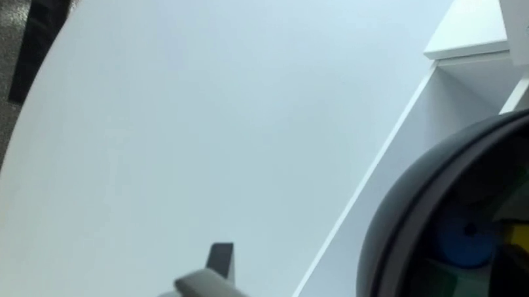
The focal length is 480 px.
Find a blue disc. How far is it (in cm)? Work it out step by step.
Pixel: (465, 235)
Edges: (449, 263), (474, 215)
Span in the image = sqrt((474 - 449)**2 + (263 - 215)**2) = 54 px
Actual span ~ 2.5 cm
Depth = focal length * actual span / span in the image = 480 * 2.5 / 54 = 22.2 cm
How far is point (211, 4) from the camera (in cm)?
38.8
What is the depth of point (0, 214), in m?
0.394
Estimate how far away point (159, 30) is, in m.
0.386
